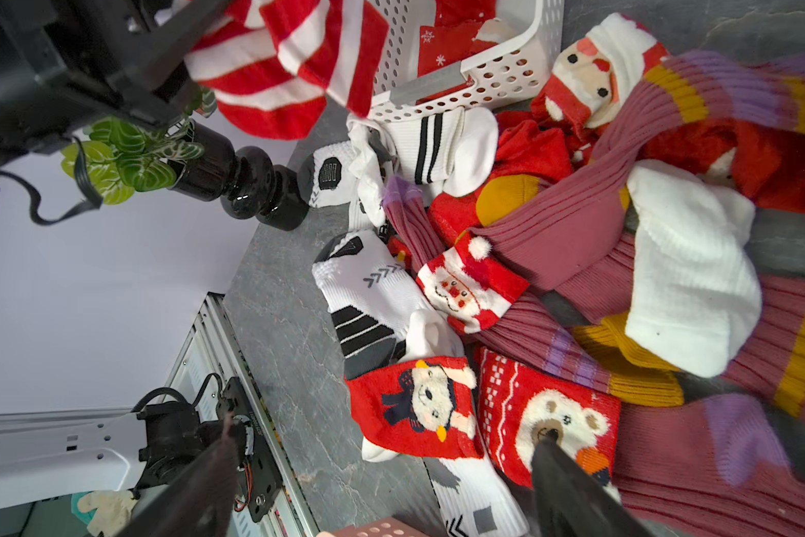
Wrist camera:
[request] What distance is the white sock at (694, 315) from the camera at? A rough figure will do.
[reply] around 196 millimeters
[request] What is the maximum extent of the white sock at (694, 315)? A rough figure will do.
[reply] around 109 millimeters
